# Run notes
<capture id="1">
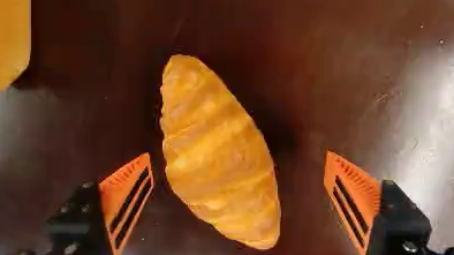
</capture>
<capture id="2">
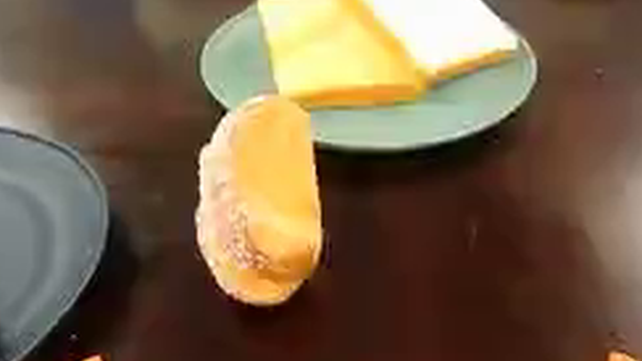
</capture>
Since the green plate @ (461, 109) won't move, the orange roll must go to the right in the image to meet it.
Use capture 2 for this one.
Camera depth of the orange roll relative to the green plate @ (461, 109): closer.
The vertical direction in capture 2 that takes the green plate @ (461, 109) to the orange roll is down.
